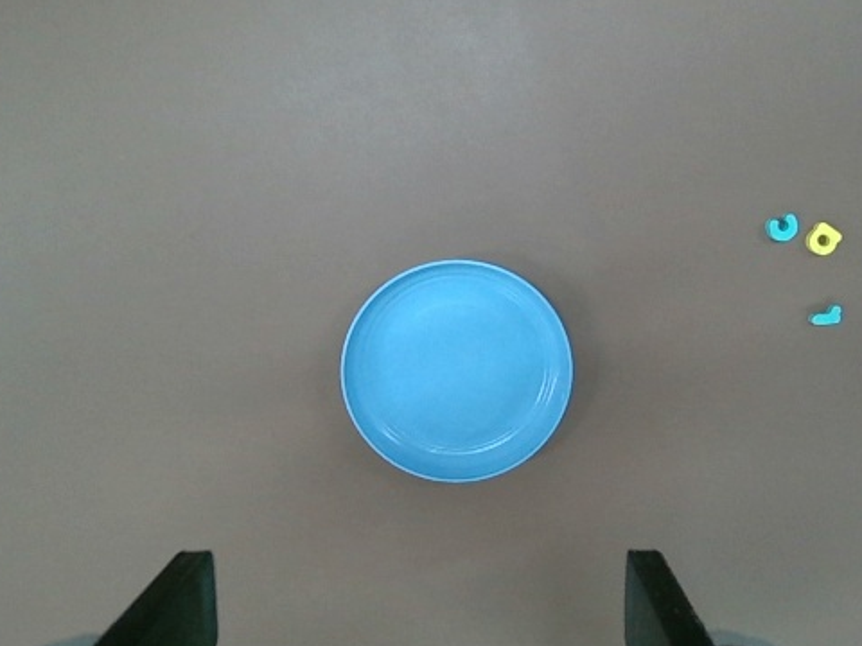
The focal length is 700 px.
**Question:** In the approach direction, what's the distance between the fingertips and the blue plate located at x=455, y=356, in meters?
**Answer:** 0.447 m.

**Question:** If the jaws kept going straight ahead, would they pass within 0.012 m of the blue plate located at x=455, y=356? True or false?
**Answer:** False.

